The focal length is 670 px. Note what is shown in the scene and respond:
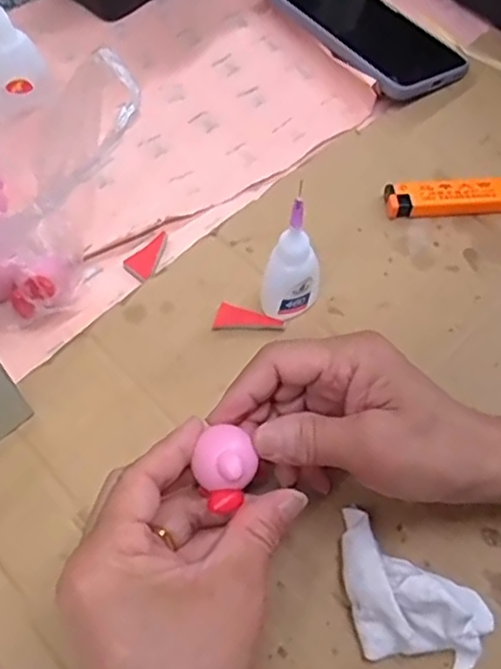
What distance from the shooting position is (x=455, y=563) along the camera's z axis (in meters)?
0.325

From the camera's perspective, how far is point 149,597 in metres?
0.237

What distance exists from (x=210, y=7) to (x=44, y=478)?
410 millimetres

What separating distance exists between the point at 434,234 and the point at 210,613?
27.9 cm

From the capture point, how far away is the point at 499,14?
0.514 meters

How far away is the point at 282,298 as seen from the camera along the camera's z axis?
370 mm

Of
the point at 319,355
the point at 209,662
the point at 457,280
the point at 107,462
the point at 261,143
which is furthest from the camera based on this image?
the point at 261,143

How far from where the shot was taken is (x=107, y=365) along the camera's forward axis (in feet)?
1.232

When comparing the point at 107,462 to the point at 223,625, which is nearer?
the point at 223,625

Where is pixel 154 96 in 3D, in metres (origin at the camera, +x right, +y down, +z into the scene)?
(-0.071, -0.178, 0.493)

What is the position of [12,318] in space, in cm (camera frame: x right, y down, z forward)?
(-13.9, -1.0, 38.9)

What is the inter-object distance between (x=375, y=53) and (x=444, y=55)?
5.6 centimetres

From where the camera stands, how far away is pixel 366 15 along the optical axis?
530 mm

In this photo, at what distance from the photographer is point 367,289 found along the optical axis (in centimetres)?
40.6

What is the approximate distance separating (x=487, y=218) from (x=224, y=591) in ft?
0.974

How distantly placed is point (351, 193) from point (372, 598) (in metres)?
0.258

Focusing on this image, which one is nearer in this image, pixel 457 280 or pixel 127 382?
pixel 127 382

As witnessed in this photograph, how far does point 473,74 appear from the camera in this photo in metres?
0.497

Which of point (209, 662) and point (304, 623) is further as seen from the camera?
point (304, 623)

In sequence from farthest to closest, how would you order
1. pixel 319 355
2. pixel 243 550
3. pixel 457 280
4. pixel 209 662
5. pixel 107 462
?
1. pixel 457 280
2. pixel 107 462
3. pixel 319 355
4. pixel 243 550
5. pixel 209 662

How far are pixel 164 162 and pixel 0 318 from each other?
0.158 metres

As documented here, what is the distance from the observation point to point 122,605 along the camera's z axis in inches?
9.20

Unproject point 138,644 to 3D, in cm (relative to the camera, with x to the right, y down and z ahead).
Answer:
(-3.8, 10.6, 23.0)
